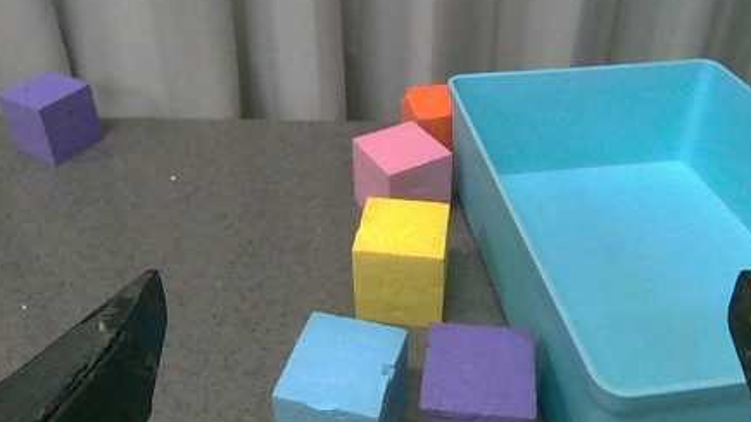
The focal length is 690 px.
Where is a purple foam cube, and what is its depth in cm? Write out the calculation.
Pixel: (480, 403)
Opposite edges: (420, 406), (537, 409)
Size in pixels = √((537 - 420)² + (409 - 406)²) = 117 px
Physical size ≈ 5.8 cm
Depth = focal length × physical size / size in pixels = 690 × 5.8 / 117 = 34.2 cm
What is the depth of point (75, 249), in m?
0.536
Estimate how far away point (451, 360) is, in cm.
36.7
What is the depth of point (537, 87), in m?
0.581
